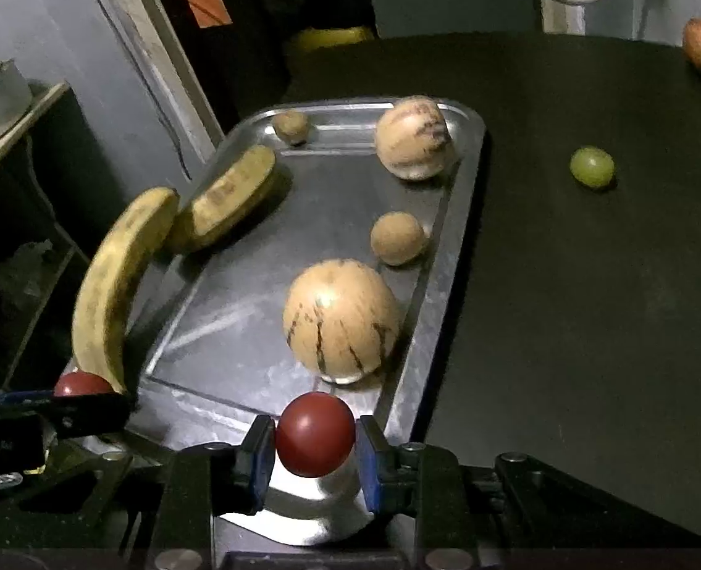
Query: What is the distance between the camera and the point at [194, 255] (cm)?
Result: 29.9 cm.
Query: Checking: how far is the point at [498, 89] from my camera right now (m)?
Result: The point at [498, 89] sits about 0.353 m away.
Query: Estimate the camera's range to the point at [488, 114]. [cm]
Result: The camera is 33.2 cm from the point at [488, 114].
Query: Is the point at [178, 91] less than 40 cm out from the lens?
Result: no
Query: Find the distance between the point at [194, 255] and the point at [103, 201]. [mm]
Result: The distance is about 940 mm.
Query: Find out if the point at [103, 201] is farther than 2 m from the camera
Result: no
